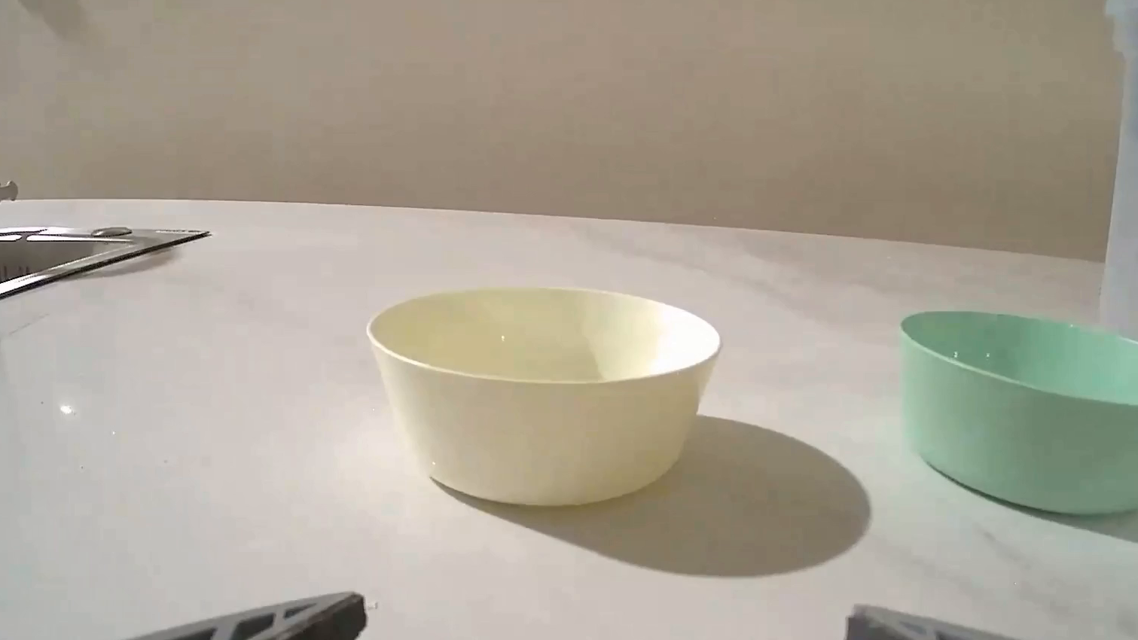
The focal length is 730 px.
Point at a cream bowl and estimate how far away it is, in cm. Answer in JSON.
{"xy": [543, 389], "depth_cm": 19.7}
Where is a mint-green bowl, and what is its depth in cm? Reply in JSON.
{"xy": [1053, 420], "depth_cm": 22.0}
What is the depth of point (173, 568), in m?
0.183
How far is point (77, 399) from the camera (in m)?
0.285
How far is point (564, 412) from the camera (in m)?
0.203
